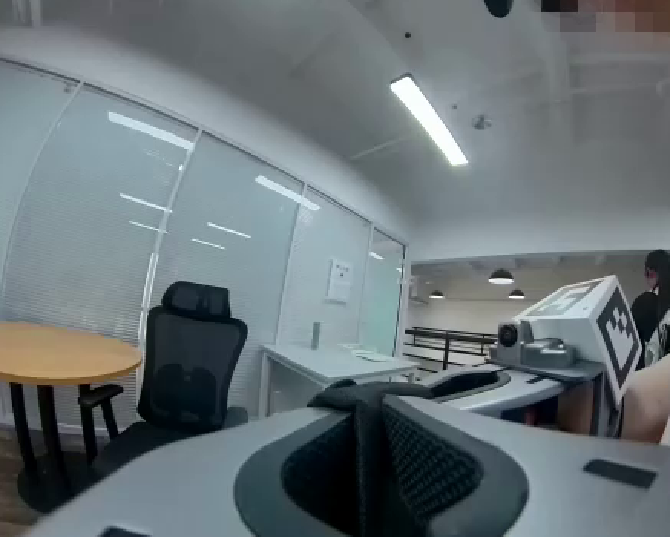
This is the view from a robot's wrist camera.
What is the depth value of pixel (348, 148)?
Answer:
It's roughly 2.78 m from the lens.
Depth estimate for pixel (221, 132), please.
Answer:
About 1.79 m.
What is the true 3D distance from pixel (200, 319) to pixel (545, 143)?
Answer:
I'd say 3.47 m.
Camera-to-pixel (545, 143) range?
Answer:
About 1.79 m.
